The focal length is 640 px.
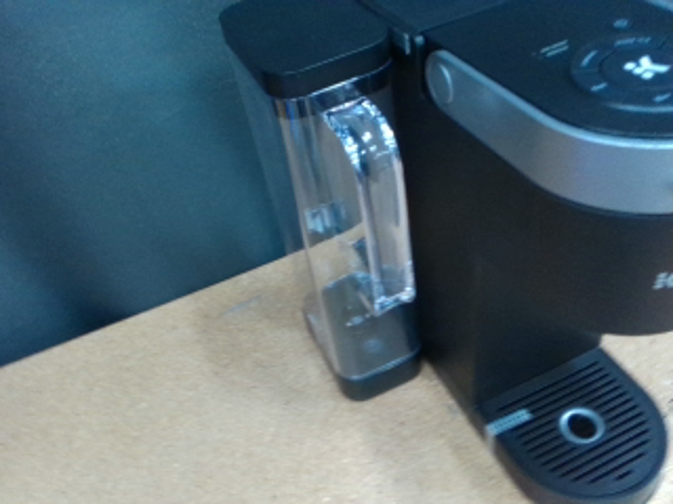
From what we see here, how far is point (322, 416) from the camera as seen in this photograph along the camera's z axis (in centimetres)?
54.0

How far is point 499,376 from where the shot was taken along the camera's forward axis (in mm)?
482

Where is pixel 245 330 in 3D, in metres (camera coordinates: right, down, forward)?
(-0.099, 0.077, 0.627)

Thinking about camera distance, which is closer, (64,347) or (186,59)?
(186,59)

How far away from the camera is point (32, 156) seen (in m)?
0.534

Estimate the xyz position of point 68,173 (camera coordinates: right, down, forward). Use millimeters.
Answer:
(-238, -67, 555)

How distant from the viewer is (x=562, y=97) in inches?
11.02

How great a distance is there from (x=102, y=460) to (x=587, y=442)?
0.385 meters

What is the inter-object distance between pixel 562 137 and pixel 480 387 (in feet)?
0.853

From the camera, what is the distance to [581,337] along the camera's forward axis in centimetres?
49.4

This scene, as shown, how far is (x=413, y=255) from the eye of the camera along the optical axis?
1.575ft

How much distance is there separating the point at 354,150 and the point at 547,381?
0.862ft

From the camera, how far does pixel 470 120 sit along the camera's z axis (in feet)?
1.074

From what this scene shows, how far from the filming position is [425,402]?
536 mm

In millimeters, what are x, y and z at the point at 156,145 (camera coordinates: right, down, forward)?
(-168, -93, 572)

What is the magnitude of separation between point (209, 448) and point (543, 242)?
34.9cm

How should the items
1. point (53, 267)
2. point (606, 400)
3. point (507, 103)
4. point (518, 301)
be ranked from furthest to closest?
point (53, 267) → point (606, 400) → point (518, 301) → point (507, 103)

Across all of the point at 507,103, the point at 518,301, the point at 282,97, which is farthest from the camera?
the point at 518,301

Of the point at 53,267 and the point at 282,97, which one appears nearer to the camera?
the point at 282,97

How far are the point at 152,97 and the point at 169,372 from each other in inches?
9.80

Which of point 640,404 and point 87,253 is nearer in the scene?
point 640,404

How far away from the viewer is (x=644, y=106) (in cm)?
26.5

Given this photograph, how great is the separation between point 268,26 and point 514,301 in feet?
0.773
